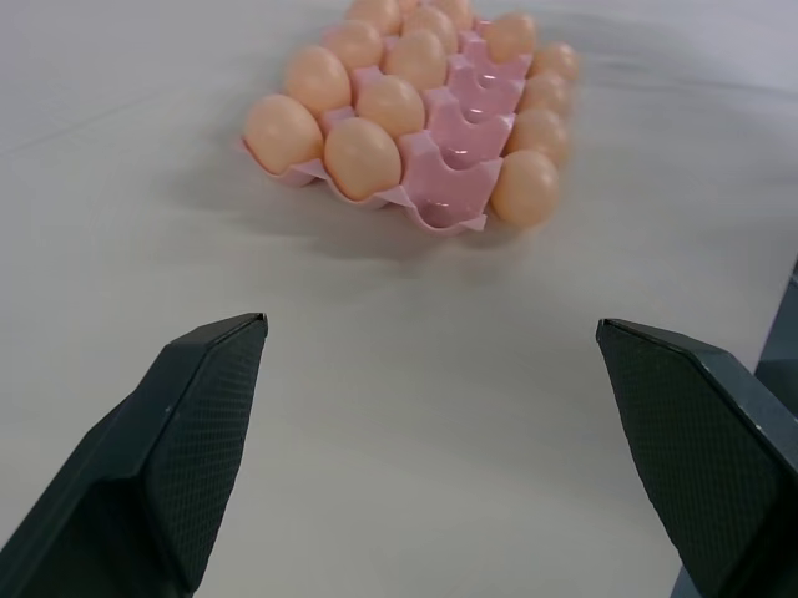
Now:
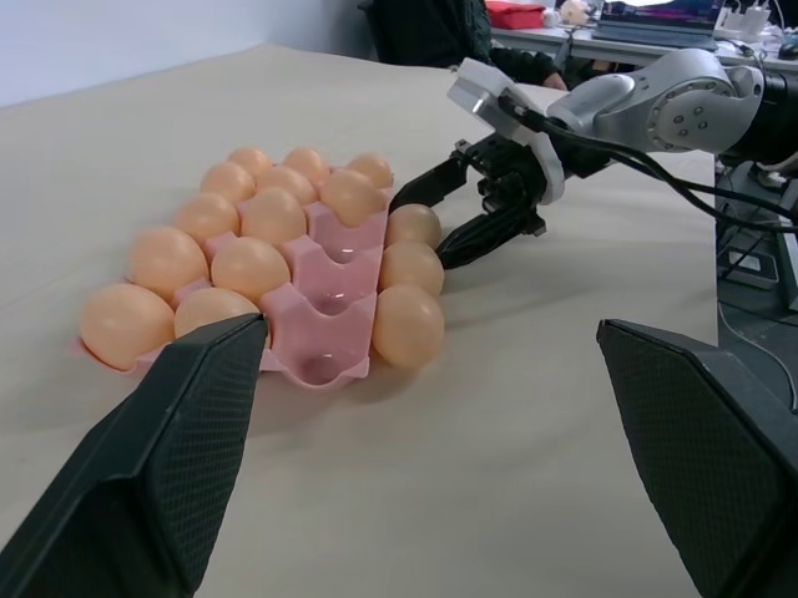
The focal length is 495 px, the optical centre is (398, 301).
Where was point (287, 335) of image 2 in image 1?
[416, 177]
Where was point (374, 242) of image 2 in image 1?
[505, 110]
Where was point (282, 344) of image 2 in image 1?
[411, 183]
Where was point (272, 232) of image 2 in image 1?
[414, 74]
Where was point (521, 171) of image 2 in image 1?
moved
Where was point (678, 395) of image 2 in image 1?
on the gripper
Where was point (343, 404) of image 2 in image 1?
[452, 248]
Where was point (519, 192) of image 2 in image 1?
moved
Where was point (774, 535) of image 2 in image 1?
on the gripper
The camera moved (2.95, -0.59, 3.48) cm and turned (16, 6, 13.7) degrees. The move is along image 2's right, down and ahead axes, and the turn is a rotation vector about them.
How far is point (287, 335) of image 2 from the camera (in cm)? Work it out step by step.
In image 1: (416, 177)
Lens distortion: small
Without the rotation = (416, 177) rotated by (-16, -6, -13.7) degrees = (352, 322)
Parallax in x = 352 - 287 = 65 px
Pixels from centre = 352 - 398 = -46 px
Depth = (focal length * move right - pixels from centre * move ahead) / parallax = (495 * 2.95 - (-46) * 3.48) / 65 = (1460.25 - (-160.08)) / 65 = 1620.33 / 65 = 24.9 cm
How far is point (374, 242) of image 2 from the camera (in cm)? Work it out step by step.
In image 1: (505, 110)
Lens distortion: small
Without the rotation = (505, 110) rotated by (-16, -6, -13.7) degrees = (418, 245)
Parallax in x = 418 - 374 = 44 px
Pixels from centre = 418 - 398 = 20 px
Depth = (focal length * move right - pixels from centre * move ahead) / parallax = (495 * 2.95 - 20 * 3.48) / 44 = (1460.25 - 69.6) / 44 = 1390.65 / 44 = 31.6 cm
